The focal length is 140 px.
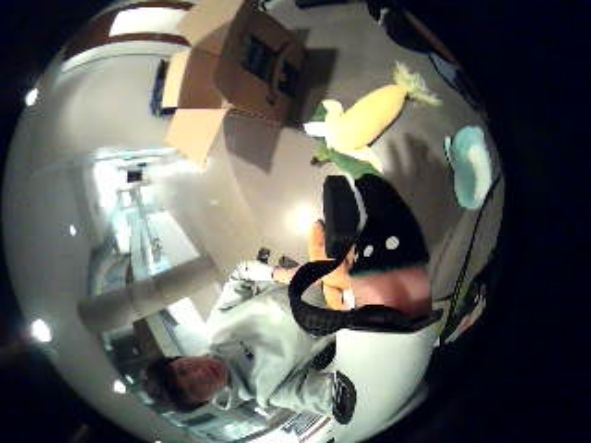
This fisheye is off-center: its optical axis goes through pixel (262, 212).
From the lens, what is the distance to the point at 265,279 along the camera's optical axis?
1.746 ft

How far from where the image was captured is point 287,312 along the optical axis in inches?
16.34

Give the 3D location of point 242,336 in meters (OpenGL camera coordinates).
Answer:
(-0.064, -0.415, -0.371)

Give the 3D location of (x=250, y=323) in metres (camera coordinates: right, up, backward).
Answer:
(-0.041, -0.388, -0.410)

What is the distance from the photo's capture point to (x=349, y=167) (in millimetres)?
211

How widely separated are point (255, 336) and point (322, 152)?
1.817 feet

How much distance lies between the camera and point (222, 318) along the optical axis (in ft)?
1.482

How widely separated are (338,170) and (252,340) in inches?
21.15

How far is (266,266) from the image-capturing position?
1.746 ft

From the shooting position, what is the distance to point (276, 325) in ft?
1.304

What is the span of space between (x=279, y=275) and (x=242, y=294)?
186 mm

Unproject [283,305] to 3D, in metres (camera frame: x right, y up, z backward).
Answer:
(0.073, -0.325, -0.435)

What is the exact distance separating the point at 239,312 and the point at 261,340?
0.131m

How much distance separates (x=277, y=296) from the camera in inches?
18.31

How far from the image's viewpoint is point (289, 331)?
0.376m

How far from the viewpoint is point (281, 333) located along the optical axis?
376 mm
